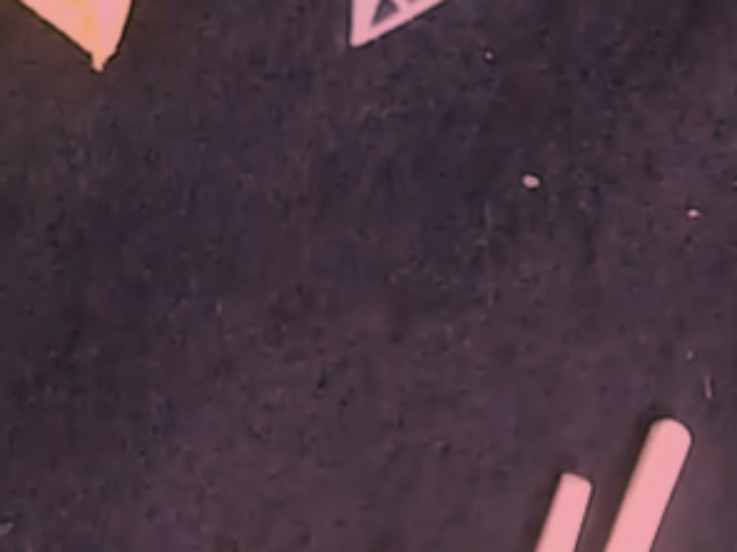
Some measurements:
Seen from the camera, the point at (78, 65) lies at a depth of 15.5 centimeters.
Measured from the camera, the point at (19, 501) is 16.8 centimeters away.
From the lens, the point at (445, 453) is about 17.7 centimeters away.
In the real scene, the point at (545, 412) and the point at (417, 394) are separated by 2.0 centimeters, point to point.
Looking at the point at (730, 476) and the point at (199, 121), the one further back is the point at (730, 476).
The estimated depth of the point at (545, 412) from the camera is 17.8 centimeters.
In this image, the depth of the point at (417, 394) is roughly 17.4 centimeters.
